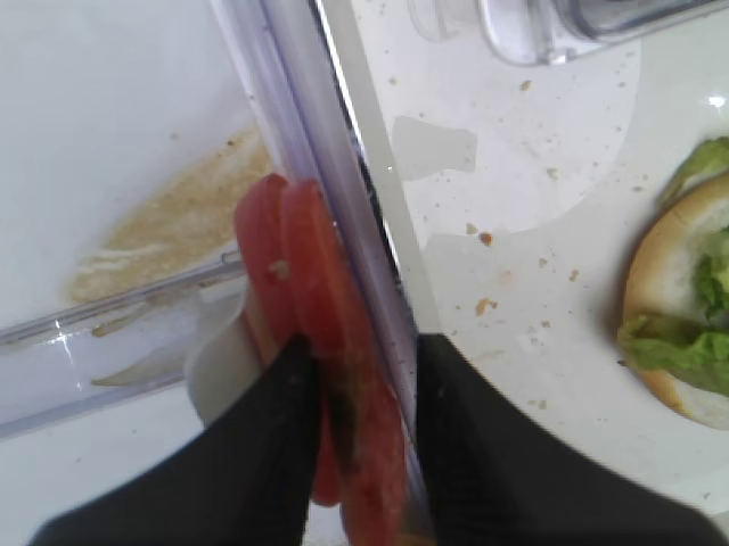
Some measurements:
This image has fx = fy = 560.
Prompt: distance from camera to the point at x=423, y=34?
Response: ~145mm.

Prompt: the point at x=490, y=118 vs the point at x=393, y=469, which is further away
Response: The point at x=490, y=118.

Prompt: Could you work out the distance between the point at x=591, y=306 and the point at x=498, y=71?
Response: ~83mm.

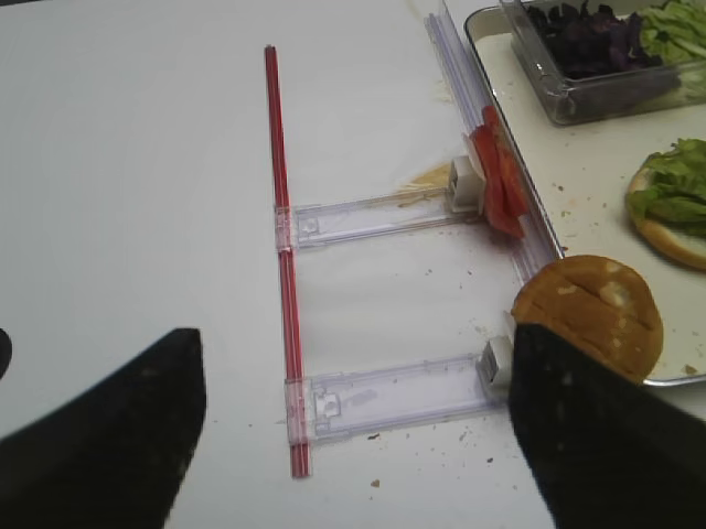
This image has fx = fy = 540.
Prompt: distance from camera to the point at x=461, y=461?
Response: ~311mm.

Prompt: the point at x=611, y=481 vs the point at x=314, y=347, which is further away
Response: The point at x=314, y=347.

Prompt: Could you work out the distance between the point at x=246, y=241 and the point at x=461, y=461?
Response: ~212mm.

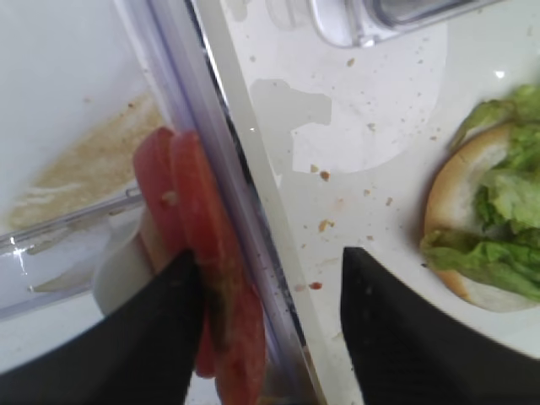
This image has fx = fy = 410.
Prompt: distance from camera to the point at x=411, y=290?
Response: ~91mm.

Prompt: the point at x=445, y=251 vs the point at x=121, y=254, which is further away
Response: The point at x=445, y=251.

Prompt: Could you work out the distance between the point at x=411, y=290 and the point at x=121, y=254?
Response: ~77mm.

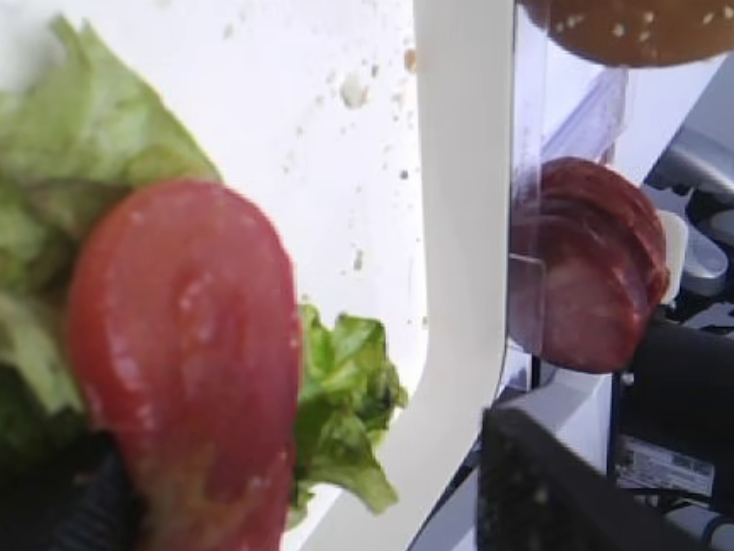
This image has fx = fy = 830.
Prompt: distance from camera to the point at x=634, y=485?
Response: ~497mm.

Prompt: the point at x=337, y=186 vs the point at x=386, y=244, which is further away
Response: The point at x=386, y=244.

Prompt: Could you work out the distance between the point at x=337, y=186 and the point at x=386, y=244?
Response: ~37mm.

